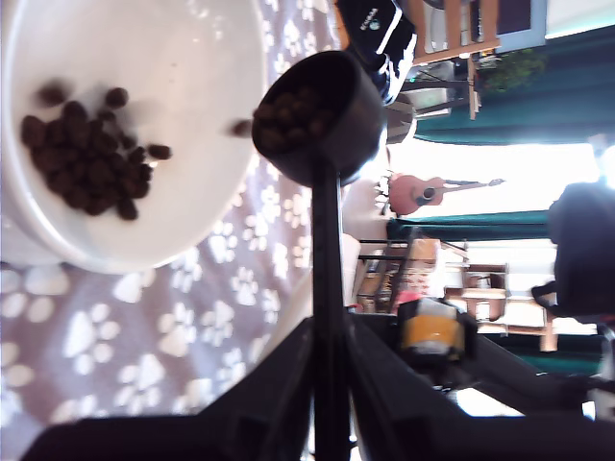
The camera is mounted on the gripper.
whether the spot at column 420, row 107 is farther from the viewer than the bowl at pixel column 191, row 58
yes
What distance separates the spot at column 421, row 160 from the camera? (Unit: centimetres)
366.5 centimetres
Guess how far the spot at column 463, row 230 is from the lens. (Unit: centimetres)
355.6 centimetres
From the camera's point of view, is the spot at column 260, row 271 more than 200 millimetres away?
yes
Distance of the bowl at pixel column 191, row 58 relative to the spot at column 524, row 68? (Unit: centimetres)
369.0 centimetres
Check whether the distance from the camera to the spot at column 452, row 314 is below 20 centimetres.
no
